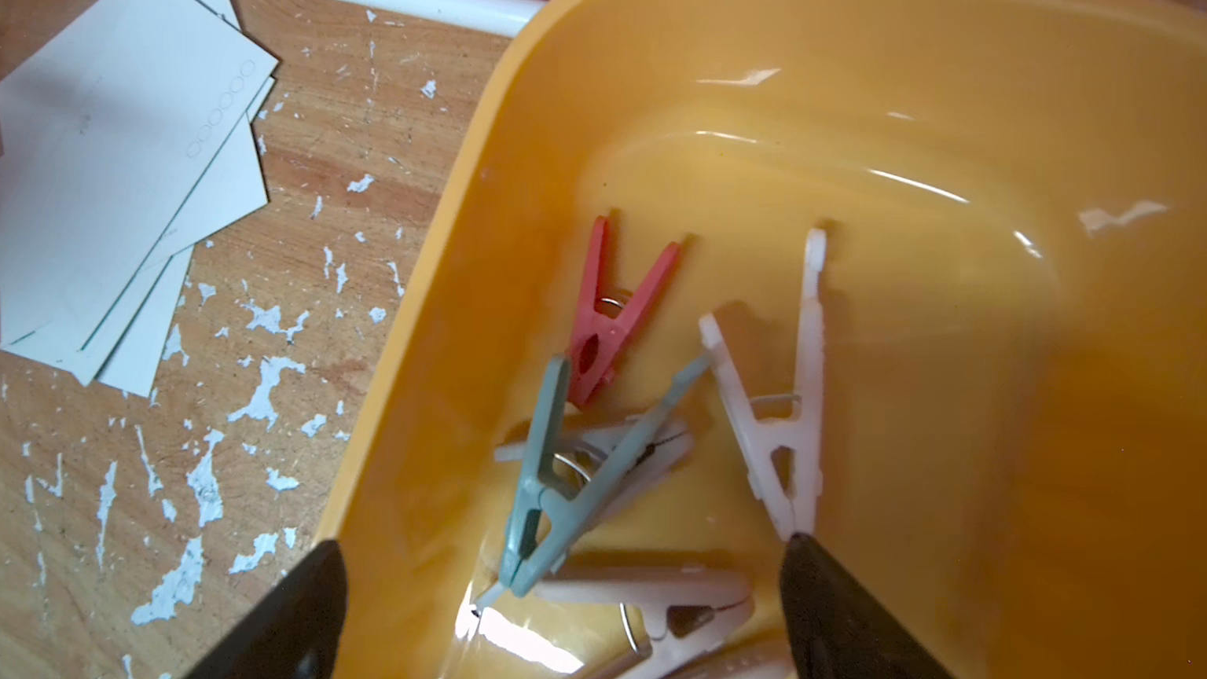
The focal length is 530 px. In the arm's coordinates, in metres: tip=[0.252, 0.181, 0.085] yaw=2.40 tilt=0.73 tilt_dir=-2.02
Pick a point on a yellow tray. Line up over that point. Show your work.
Yellow tray: at (1054, 377)
Going straight down, the gripper lands at: (621, 505)
Gap right in the picture ~ 0.113 m
Gap up in the picture ~ 0.034 m
Picture right, in the arm's axes = (cos(yaw), sin(yaw)) = (cos(2.40), sin(2.40)) = (-0.737, 0.675)
Picture up, in the arm's axes = (-sin(yaw), cos(yaw)) = (-0.675, -0.737)
Move = gap right * picture right + gap up * picture up = 0.113 * (-0.737, 0.675) + 0.034 * (-0.675, -0.737) = (-0.106, 0.051) m
Target = tip + move = (0.252, 0.181) + (-0.106, 0.051) = (0.146, 0.232) m
Distance to move = sqrt((-0.106)**2 + 0.051**2) = 0.118 m
Lined up before the move (within 0.02 m)? 0.118 >= 0.02, so no
